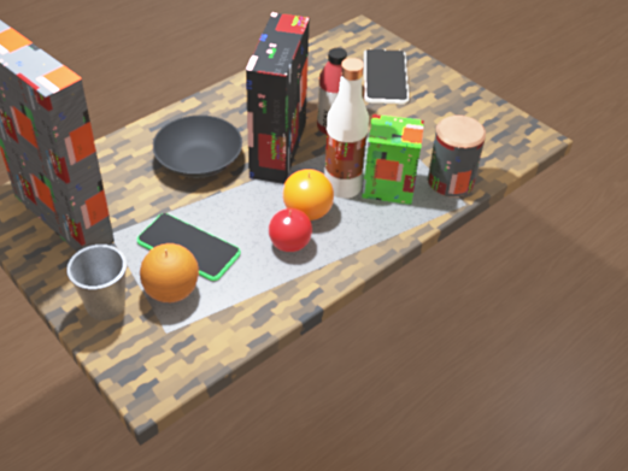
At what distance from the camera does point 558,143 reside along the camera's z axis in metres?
1.393

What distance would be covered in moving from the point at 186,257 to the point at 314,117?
1.432 ft

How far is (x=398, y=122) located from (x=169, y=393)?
52.4 centimetres

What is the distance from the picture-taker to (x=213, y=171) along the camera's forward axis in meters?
1.264

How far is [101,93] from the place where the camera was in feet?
9.301

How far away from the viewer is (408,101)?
4.782 ft

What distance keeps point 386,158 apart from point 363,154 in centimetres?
3.9

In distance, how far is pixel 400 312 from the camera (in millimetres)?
2214

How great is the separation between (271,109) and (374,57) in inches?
16.25

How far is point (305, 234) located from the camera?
1.171m

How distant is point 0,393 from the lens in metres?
1.992

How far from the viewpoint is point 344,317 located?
2195 millimetres

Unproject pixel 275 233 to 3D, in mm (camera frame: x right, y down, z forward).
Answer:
(-55, -4, 1168)

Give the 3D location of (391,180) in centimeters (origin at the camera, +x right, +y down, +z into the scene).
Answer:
(11.7, -8.5, 124.9)

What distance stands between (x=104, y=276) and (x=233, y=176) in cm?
29.2

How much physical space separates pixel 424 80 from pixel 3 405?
50.31 inches

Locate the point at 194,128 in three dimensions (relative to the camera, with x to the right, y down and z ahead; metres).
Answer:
(-0.200, -0.180, 1.356)

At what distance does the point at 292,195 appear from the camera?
120.5 centimetres
